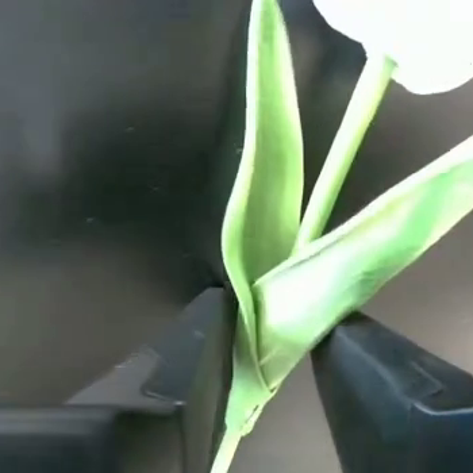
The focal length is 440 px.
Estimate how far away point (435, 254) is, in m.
0.10
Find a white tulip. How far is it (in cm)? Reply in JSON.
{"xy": [439, 35], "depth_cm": 6.9}
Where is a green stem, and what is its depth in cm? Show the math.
Pixel: (373, 81)
Endpoints: (303, 245), (383, 57)
Apparent span = √((383 - 303)² + (245 - 57)²) = 204 px
True span ≈ 3.5 cm
Depth = focal length × true span / apparent span = 440 × 3.5 / 204 = 7.5 cm
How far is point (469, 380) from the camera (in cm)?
6.4
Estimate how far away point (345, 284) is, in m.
0.08
